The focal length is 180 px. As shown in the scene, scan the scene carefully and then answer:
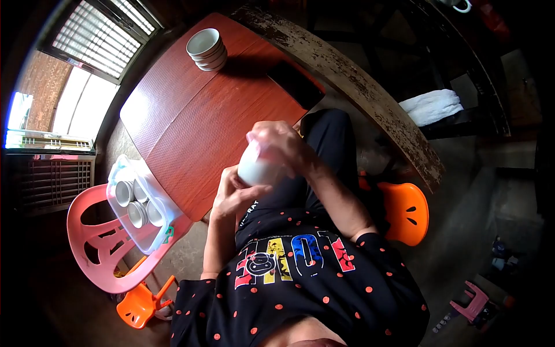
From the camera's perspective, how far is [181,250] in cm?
108.5

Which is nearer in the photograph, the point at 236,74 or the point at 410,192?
the point at 236,74

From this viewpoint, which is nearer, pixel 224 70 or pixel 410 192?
pixel 224 70

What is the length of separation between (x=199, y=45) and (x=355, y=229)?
0.619 metres

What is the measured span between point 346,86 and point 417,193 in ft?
1.594

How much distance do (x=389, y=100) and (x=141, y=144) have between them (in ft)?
2.984

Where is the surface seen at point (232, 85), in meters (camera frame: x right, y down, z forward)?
(-0.137, -0.265, 0.484)

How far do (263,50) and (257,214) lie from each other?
1.694 feet

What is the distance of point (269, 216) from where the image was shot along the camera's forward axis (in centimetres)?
47.8

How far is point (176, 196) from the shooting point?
0.506m

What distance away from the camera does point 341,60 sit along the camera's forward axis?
0.499 meters

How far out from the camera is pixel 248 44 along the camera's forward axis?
18.59 inches

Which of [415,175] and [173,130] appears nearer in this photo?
[173,130]

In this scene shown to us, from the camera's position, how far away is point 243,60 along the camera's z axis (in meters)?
0.475

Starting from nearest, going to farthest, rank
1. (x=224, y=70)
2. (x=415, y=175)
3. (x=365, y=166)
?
(x=224, y=70)
(x=415, y=175)
(x=365, y=166)

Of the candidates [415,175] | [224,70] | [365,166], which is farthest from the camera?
[365,166]

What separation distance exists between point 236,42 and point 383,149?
3.440 ft

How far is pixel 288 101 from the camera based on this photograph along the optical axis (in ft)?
1.589

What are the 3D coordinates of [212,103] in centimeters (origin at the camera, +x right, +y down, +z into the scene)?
(-20.0, -21.0, 49.0)

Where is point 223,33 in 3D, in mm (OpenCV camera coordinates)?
(-192, -493, 467)

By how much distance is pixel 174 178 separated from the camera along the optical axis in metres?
0.507

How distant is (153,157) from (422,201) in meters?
1.011

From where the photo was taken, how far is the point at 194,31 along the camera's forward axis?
46.8 cm
